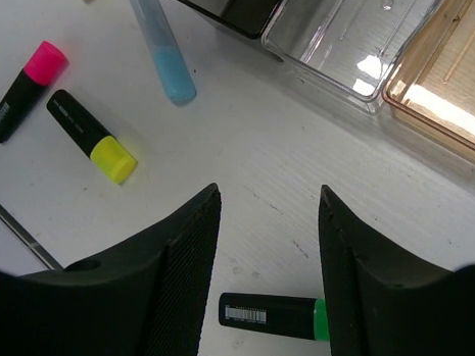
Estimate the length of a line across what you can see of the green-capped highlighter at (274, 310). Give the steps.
True size ≈ 2.6 cm
Edges: (273, 334), (276, 296)
Size in the image = √((276 - 273)² + (334 - 296)²) = 38 px
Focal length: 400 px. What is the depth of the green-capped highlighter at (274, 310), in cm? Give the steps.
Distance from the camera = focal length × true size / size in the image = 400 × 2.6 / 38 = 27.4 cm
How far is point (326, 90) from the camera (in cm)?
29.8
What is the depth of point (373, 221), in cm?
27.9
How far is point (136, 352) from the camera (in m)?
0.07
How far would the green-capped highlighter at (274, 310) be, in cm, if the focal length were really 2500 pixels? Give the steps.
Distance from the camera = focal length × true size / size in the image = 2500 × 2.6 / 38 = 171.1 cm
